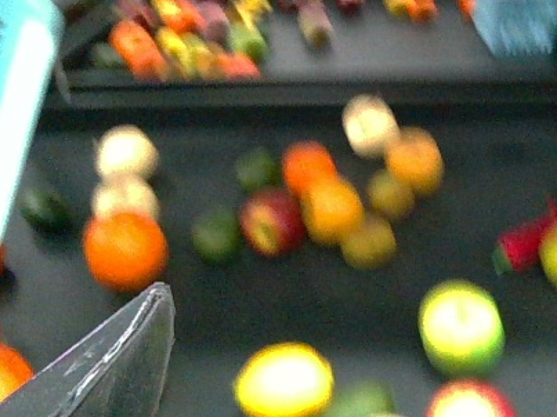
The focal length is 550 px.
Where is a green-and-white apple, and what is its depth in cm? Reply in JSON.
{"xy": [459, 319], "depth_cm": 54.8}
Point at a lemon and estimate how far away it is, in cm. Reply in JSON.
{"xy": [284, 385], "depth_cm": 50.3}
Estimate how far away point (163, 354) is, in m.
0.096
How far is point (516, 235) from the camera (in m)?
0.750
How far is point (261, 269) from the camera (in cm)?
70.8
